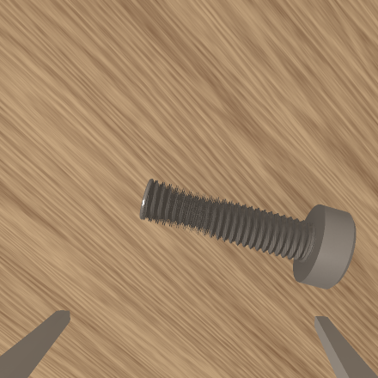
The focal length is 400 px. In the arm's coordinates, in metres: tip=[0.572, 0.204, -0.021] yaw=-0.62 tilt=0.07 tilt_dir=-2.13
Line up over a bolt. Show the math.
Bolt: pixel (269, 231)
Where the gripper would land: (200, 259)
Offset right in the image ≈ 0.033 m
Offset up in the image ≈ 0.025 m
Image right, in the arm's axes = (cos(yaw), sin(yaw)) = (cos(-0.62), sin(-0.62)) = (0.814, -0.581)
Image up, in the arm's axes = (-sin(yaw), cos(yaw)) = (0.581, 0.814)
Move = offset right × image right + offset up × image up = 0.033 × (0.814, -0.581) + 0.025 × (0.581, 0.814) = (0.041, 0.001) m
New position = tip + move = (0.572, 0.204) + (0.041, 0.001) = (0.613, 0.205) m
Length of the move = √(0.041² + 0.001²) = 0.041 m
Lined up before moving (within 0.02 m)? 0.041 ≥ 0.02, so no
